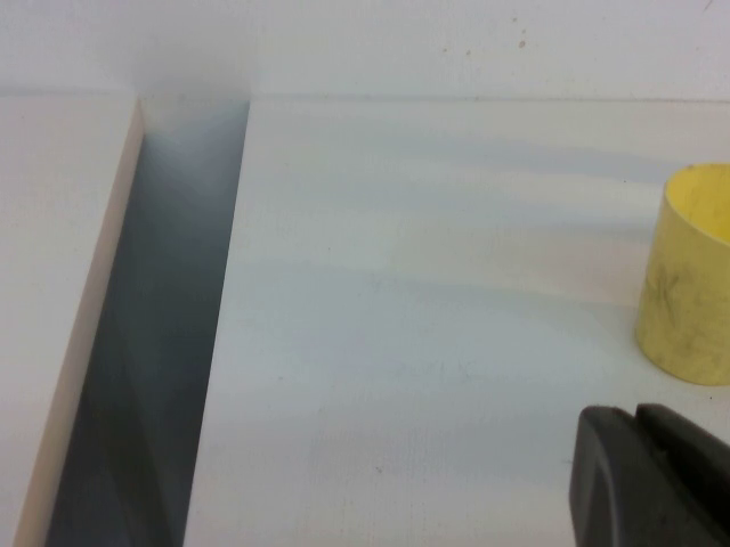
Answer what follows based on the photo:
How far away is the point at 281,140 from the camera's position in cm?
53.2

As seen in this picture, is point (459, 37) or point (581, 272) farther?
point (459, 37)

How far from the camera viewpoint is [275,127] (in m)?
0.55

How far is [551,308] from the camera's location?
0.39 meters

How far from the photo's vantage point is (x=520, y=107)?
585 millimetres

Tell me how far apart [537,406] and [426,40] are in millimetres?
359

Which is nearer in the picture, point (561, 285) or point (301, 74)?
point (561, 285)

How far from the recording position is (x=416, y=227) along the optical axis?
0.45 metres

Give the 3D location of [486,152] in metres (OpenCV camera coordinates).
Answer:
(0.096, -0.100, 0.525)

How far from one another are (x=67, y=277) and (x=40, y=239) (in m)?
0.05

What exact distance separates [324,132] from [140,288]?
29.8cm

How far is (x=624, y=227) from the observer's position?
450 mm

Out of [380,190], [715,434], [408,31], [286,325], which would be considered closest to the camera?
[715,434]

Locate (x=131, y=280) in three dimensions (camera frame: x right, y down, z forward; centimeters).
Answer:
(-23.7, -0.2, 71.8)

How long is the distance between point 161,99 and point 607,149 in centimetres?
37.6

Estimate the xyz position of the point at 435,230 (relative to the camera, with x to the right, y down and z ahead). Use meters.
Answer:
(0.048, -0.033, 0.443)

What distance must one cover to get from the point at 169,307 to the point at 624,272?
0.49 m

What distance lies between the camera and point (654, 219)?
1.505 feet

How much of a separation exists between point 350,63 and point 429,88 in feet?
0.23

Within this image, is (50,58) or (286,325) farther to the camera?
(50,58)

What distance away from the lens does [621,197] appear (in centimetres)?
47.7

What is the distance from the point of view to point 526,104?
591mm

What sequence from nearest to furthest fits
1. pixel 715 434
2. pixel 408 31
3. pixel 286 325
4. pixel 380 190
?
pixel 715 434 → pixel 286 325 → pixel 380 190 → pixel 408 31
